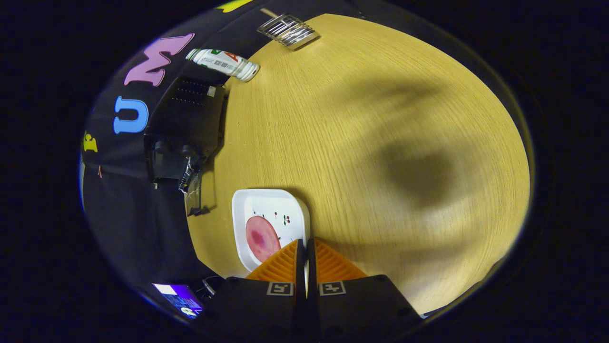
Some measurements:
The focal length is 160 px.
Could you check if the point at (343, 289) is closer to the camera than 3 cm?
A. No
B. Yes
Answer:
A
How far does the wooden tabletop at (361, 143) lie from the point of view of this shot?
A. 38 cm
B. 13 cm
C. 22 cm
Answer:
B
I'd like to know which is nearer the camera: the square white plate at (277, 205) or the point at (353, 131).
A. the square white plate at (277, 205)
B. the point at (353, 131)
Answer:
B
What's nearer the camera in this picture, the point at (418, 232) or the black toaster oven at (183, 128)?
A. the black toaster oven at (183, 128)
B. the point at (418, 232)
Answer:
B
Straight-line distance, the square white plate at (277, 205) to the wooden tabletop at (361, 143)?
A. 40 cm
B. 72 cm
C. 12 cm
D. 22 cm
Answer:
C
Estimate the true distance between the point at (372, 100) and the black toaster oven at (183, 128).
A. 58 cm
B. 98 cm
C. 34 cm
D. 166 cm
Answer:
C
